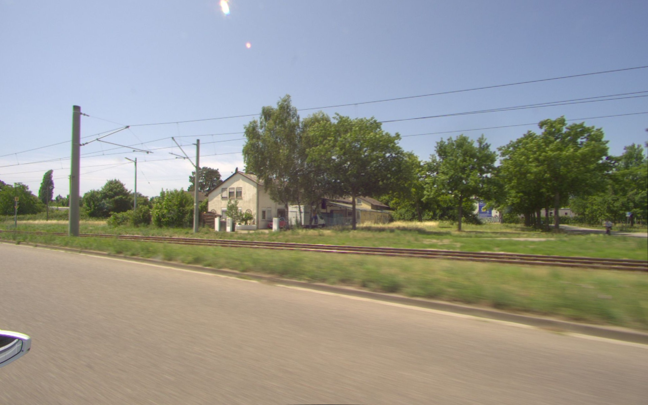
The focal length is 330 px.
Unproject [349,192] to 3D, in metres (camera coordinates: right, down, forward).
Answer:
(2.50, -1.54, 33.12)

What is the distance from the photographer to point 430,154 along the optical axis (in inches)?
1468

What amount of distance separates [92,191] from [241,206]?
57145 millimetres

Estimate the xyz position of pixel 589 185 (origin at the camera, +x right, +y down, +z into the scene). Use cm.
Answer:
(2804, -239, 3502)

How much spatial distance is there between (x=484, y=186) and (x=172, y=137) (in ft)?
92.3

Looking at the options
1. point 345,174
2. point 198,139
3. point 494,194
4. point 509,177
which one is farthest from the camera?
point 509,177

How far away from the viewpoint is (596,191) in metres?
36.2

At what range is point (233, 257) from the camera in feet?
28.8

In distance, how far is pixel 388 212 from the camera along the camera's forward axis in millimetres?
70092

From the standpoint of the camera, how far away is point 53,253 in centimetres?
1142

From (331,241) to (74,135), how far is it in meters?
15.7

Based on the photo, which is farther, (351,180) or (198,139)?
(351,180)

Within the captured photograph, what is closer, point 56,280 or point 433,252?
point 56,280

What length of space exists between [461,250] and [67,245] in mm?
17518

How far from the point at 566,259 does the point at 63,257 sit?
19135mm

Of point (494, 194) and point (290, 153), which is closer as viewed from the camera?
point (290, 153)

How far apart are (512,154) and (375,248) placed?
29063 millimetres

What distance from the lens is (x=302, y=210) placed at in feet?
125

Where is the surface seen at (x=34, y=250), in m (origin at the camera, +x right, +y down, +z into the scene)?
(-10.73, 1.48, 12.28)

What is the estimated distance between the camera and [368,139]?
28.5 metres

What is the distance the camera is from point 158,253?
31.8ft

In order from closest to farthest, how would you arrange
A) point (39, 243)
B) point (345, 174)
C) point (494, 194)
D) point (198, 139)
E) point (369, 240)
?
point (39, 243)
point (369, 240)
point (198, 139)
point (345, 174)
point (494, 194)

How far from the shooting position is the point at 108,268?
8592mm
